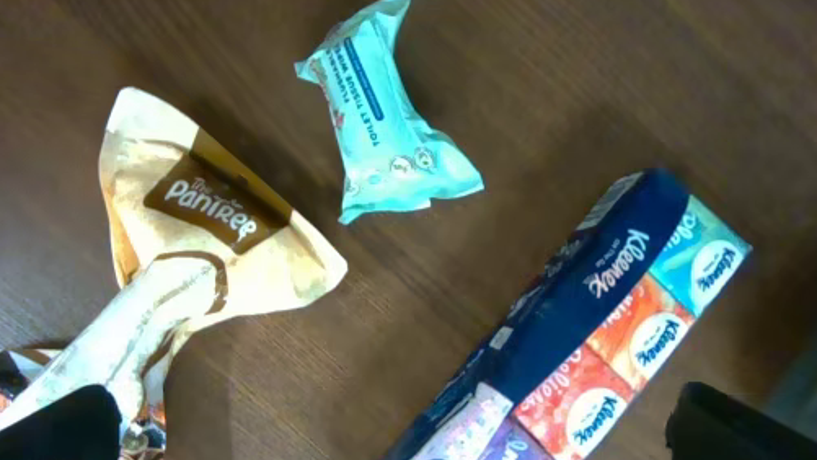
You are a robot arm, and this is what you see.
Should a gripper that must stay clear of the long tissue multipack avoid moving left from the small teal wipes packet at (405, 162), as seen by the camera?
No.
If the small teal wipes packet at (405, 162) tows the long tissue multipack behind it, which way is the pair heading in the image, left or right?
Left.
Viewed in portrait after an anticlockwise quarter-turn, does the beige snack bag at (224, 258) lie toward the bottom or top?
Bottom.
